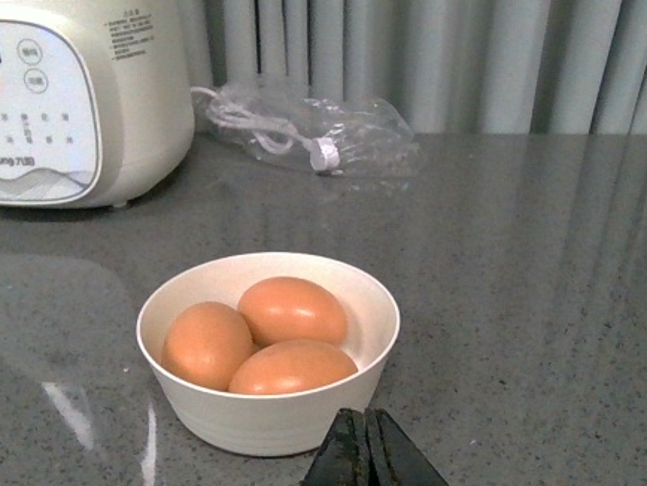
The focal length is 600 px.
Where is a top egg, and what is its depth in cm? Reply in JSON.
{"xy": [283, 307], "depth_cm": 29.0}
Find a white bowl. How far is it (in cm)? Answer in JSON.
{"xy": [279, 425], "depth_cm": 23.3}
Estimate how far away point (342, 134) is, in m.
0.558
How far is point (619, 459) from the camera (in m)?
0.252
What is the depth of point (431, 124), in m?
0.703
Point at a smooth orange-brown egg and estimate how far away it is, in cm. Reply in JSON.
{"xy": [295, 365], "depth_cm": 24.1}
